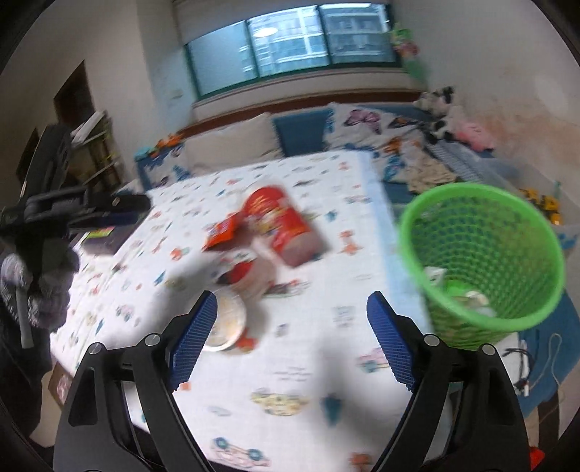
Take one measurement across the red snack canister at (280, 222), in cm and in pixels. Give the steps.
Actual size ≈ 5.5 cm
Endpoints: (262, 236), (296, 211)
Size in pixels = √((296 - 262)² + (236 - 211)²) = 42 px
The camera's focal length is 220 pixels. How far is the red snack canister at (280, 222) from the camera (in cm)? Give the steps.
Depth = focal length · actual size / size in pixels = 220 · 5.5 / 42 = 28.8 cm
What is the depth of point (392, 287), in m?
0.234
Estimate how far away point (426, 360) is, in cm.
6.3
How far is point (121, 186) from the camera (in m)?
1.661
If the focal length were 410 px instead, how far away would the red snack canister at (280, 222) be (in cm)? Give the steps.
Depth = focal length · actual size / size in pixels = 410 · 5.5 / 42 = 53.7 cm
